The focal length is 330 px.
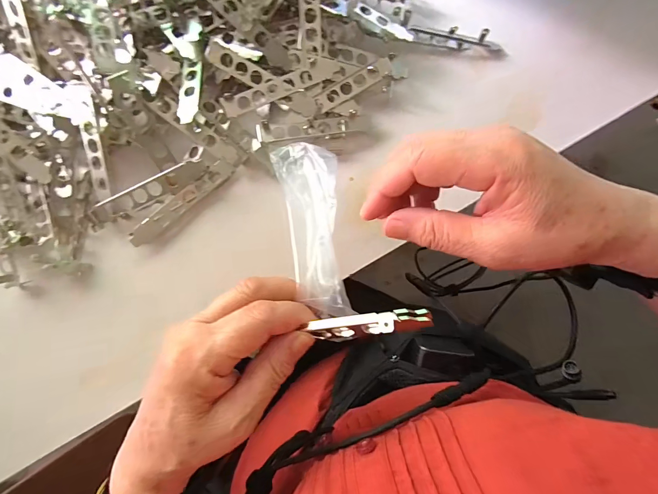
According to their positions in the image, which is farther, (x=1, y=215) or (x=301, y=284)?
(x=1, y=215)

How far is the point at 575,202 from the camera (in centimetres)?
17.1

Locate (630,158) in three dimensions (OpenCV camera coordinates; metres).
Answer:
(1.105, -0.326, 1.212)

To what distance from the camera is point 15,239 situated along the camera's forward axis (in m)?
0.300

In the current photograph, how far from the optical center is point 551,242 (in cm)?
17.3

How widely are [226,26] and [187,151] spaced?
125 millimetres

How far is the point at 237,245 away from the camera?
0.344 m

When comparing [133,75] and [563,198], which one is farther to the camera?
[133,75]

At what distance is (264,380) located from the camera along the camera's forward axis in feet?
0.644

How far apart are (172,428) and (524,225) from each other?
0.705 ft

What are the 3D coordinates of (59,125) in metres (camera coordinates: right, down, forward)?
(-0.239, -0.108, 0.293)

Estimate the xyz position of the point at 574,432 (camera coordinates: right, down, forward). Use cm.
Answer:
(13.0, 9.8, 17.4)

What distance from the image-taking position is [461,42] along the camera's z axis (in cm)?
36.3

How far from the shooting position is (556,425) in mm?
181

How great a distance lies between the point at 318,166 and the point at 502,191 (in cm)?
15.4

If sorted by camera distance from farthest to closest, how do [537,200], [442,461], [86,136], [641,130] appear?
[641,130] > [86,136] > [442,461] > [537,200]

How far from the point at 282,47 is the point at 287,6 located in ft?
0.186

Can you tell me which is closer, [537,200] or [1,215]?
[537,200]

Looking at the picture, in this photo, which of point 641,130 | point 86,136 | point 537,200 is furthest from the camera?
point 641,130

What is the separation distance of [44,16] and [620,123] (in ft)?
5.209

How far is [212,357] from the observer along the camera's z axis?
0.589 feet

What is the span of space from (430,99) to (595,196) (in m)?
0.228

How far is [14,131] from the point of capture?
1.021 feet
